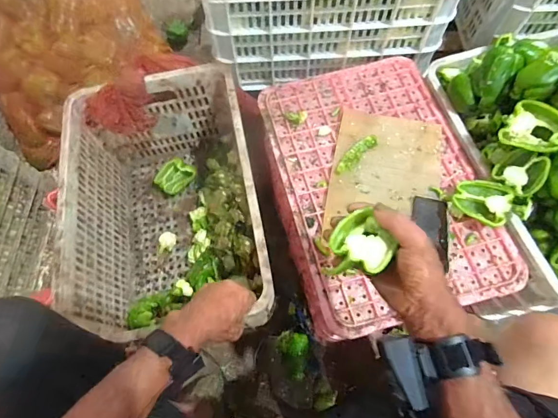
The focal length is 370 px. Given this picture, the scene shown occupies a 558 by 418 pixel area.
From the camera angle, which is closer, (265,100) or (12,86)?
(265,100)

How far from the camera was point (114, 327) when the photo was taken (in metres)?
0.74

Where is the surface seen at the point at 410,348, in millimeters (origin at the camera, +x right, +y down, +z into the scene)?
(131, 139, 378)

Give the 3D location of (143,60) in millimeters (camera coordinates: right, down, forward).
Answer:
(-285, -312, 760)

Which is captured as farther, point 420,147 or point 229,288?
point 420,147

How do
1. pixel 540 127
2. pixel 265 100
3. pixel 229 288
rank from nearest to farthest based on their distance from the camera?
pixel 229 288
pixel 540 127
pixel 265 100

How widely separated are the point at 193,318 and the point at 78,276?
0.31m

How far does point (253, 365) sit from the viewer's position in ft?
2.69

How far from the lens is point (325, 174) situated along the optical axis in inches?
27.60

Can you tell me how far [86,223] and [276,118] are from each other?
0.43 m

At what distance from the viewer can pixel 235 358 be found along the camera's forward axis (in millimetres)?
826

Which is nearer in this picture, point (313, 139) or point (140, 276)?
point (313, 139)

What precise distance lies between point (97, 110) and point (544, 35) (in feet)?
3.22

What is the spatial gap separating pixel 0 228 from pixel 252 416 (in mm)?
664

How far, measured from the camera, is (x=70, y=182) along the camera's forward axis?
694 millimetres

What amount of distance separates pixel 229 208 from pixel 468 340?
611 millimetres

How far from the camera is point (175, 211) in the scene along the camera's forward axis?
94.2cm

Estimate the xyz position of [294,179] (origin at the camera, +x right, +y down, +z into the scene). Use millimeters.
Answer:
(30, -56, 701)

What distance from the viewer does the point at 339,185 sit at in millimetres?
680

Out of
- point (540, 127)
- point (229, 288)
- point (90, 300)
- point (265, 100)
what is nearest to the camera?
point (229, 288)

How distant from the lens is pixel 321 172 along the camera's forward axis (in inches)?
27.77

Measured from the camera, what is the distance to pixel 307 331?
83.7 centimetres

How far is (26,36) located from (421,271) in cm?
106.8
